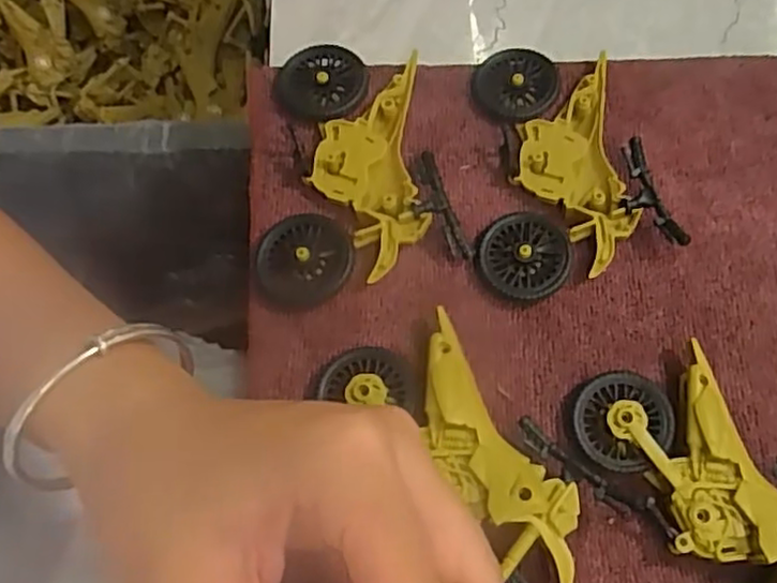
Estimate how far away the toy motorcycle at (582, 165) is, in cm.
30.1
